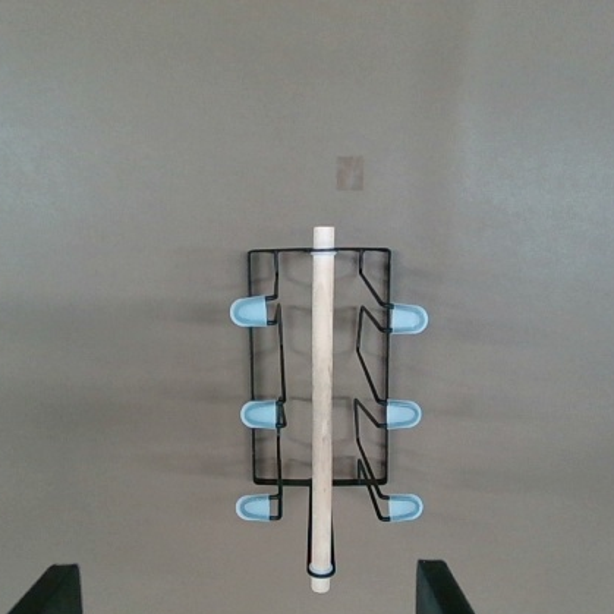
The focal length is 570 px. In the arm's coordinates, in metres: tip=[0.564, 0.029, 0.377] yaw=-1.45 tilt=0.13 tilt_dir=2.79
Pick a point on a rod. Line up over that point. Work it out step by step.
Rod: pixel (323, 235)
Where the gripper would land: (299, 343)
Gap right in the image ≈ 0.023 m
Gap up in the image ≈ 0.098 m
Image right, in the arm's axes = (cos(yaw), sin(yaw)) = (cos(-1.45), sin(-1.45)) = (0.121, -0.993)
Image up, in the arm's axes = (-sin(yaw), cos(yaw)) = (0.993, 0.121)
Move = gap right · image right + gap up · image up = 0.023 · (0.121, -0.993) + 0.098 · (0.993, 0.121) = (0.100, -0.011) m
New position = tip + move = (0.564, 0.029) + (0.100, -0.011) = (0.664, 0.018) m
Distance to move = √(0.100² + (-0.011)²) = 0.101 m
Already lined up (within 0.02 m)? 0.101 ≥ 0.02, so no
